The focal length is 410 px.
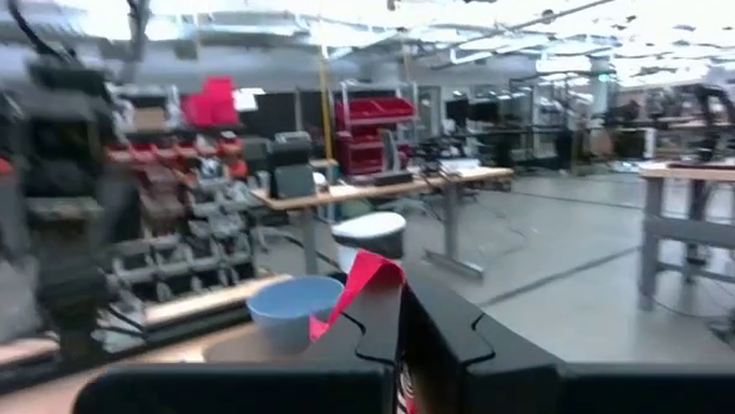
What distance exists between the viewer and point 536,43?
5759 mm

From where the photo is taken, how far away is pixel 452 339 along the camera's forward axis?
2.57 inches

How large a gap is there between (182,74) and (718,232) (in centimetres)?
477.6

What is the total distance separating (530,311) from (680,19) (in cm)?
489.6

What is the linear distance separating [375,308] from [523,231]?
4.23 meters

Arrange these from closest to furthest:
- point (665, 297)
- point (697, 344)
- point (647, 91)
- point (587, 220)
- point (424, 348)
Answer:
1. point (424, 348)
2. point (697, 344)
3. point (665, 297)
4. point (587, 220)
5. point (647, 91)

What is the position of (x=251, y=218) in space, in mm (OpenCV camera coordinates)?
(-696, 71, 2380)

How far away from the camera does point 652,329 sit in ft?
7.01

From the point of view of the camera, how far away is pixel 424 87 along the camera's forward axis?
5695 mm

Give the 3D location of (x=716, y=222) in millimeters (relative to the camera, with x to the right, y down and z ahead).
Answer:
(1775, 79, 2059)

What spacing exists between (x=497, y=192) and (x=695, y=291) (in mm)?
3306

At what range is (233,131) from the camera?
2.22 metres

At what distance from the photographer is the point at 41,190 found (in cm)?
30.9

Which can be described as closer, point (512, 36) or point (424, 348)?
point (424, 348)

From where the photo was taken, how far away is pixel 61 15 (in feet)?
12.17

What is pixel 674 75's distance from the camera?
208.02 inches

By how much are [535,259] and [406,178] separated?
4.436 feet

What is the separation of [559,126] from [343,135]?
3.35 meters

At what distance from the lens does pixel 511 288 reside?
2.75 m

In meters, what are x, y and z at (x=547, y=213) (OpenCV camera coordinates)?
(2.023, 0.078, 4.553)

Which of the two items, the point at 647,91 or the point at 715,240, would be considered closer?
the point at 715,240

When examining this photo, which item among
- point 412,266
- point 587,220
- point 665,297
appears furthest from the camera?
point 587,220
